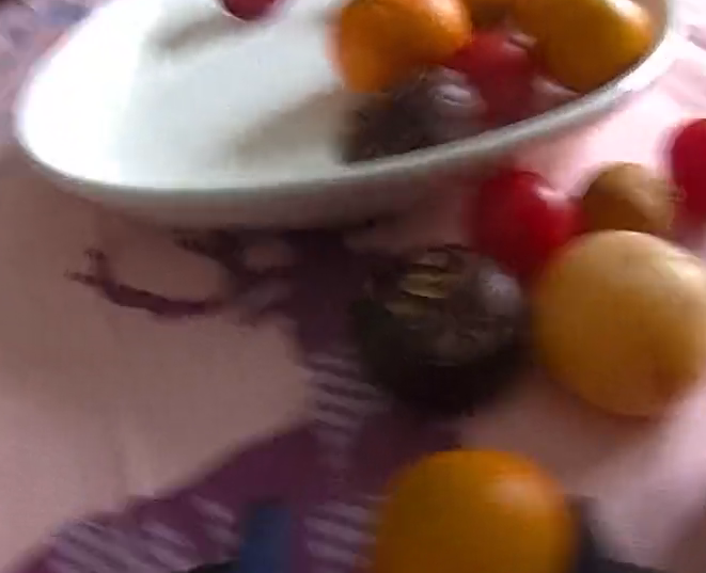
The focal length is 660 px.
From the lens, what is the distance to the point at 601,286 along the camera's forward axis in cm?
12.8

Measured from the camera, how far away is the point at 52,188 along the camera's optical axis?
0.249m

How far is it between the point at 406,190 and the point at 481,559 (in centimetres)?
9.6

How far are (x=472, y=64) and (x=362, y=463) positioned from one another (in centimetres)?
12.5

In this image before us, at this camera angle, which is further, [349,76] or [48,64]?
[48,64]

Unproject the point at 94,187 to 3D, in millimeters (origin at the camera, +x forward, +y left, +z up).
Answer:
(172, 72, 28)

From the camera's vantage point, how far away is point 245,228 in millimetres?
202

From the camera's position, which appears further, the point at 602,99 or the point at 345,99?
the point at 345,99

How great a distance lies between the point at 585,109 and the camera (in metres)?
0.157

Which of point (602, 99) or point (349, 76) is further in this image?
point (349, 76)

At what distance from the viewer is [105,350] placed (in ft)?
0.591

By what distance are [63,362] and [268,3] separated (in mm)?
204

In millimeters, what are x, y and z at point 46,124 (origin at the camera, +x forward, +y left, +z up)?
(224, 116, 63)

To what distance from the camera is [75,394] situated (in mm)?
172

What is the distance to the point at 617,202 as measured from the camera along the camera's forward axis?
158 millimetres

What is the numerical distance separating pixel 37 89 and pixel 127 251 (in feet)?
0.318

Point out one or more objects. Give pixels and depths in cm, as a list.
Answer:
- yellow fruit [626,320]: 12.2 cm
- small orange [470,560]: 9.0 cm

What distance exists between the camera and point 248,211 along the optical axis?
162 millimetres
